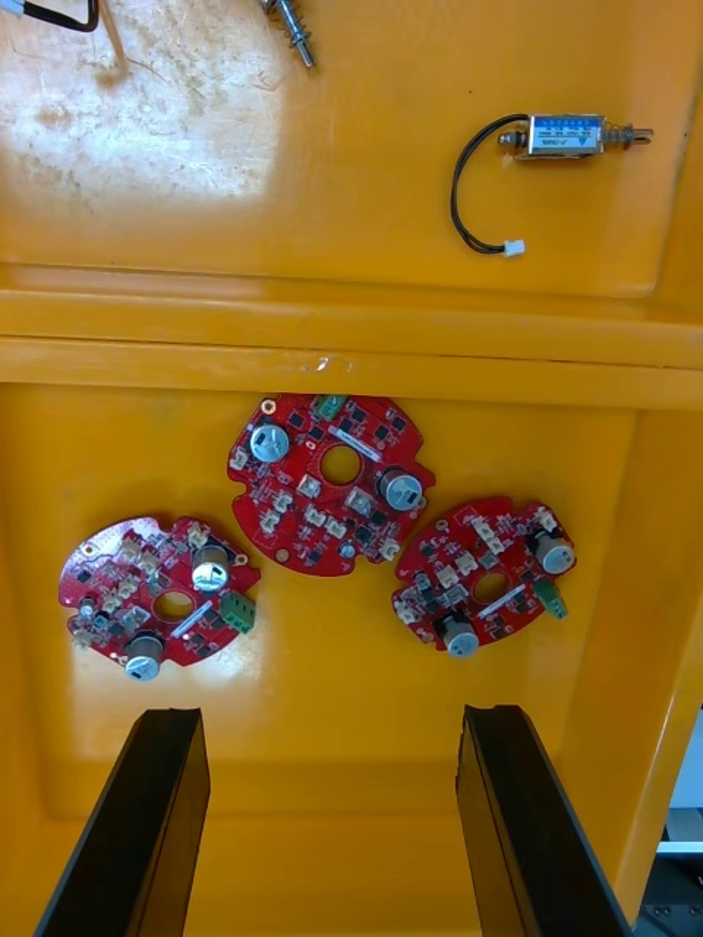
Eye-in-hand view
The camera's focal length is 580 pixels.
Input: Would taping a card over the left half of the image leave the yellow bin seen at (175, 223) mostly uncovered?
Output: no
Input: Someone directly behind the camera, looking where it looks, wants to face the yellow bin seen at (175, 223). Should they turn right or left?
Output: left
